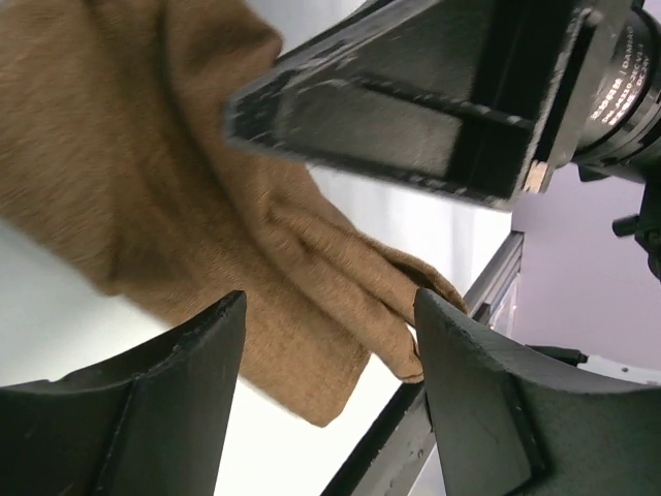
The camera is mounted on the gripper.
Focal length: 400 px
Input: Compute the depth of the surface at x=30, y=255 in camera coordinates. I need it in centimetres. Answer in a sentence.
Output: Measured from the camera, the surface at x=30, y=255 is 12.2 cm away.
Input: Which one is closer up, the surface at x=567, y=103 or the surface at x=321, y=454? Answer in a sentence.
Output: Of the surface at x=567, y=103 and the surface at x=321, y=454, the one in front from the camera's view is the surface at x=567, y=103.
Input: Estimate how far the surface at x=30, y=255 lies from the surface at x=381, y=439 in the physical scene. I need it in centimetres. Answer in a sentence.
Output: Taking depth into account, the surface at x=381, y=439 and the surface at x=30, y=255 are 33.2 cm apart.
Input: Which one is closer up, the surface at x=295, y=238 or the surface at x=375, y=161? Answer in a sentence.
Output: From the camera's viewpoint, the closer of the surface at x=295, y=238 and the surface at x=375, y=161 is the surface at x=375, y=161.
